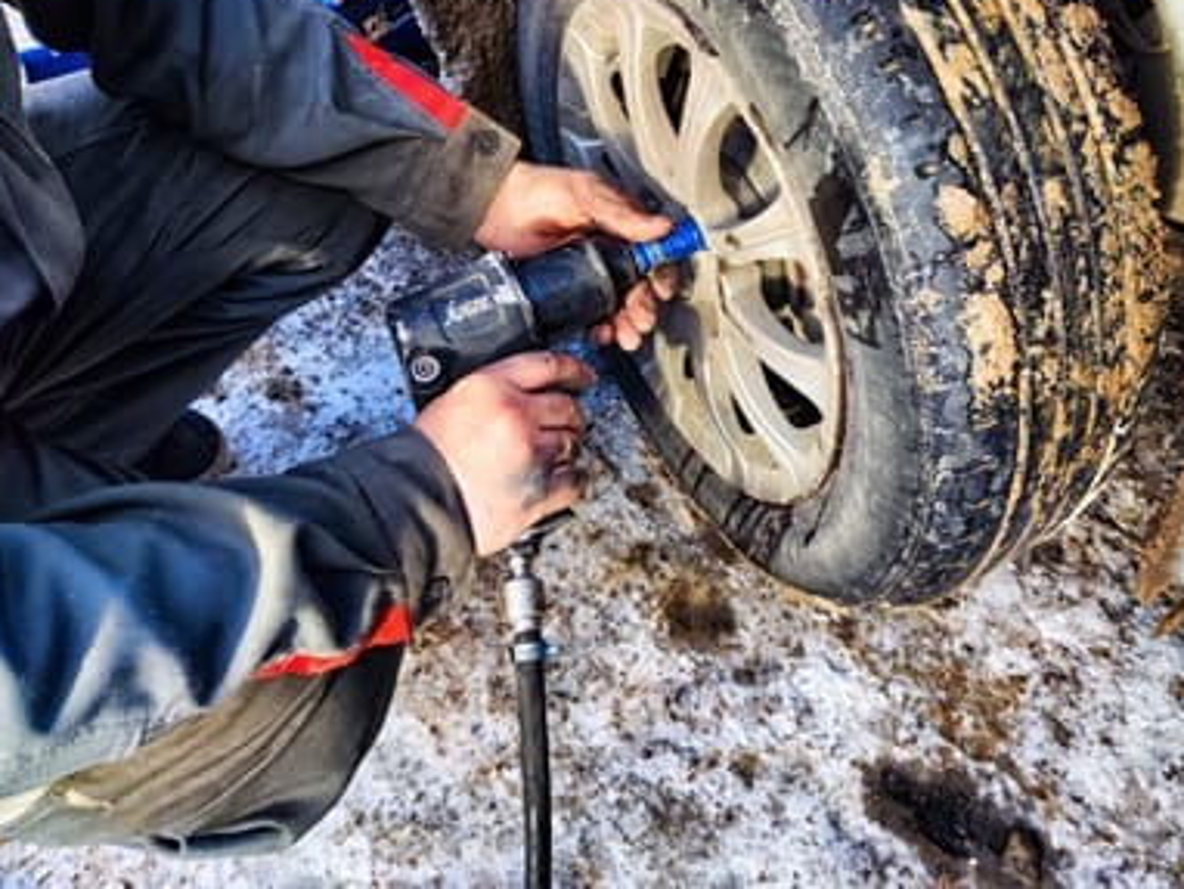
1. Camera-to-red fabric trim at (x=330, y=664) range in centimeters? Number only.
111.9
